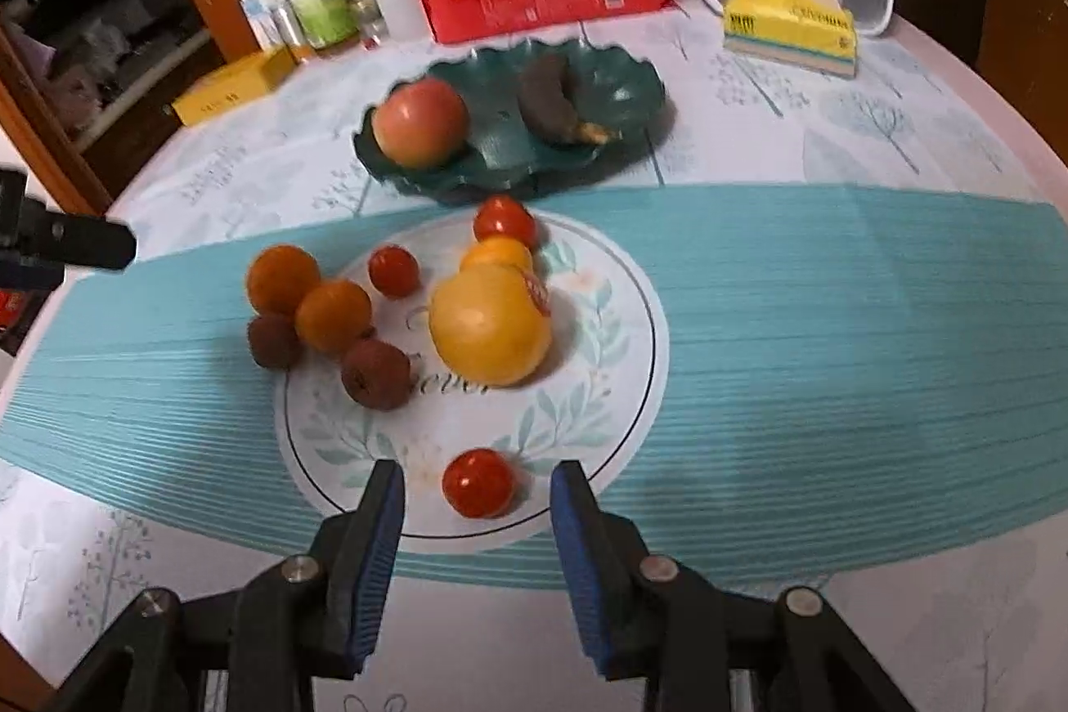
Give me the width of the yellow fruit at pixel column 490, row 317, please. 5.0 cm
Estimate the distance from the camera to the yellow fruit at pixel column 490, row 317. 19.7 cm
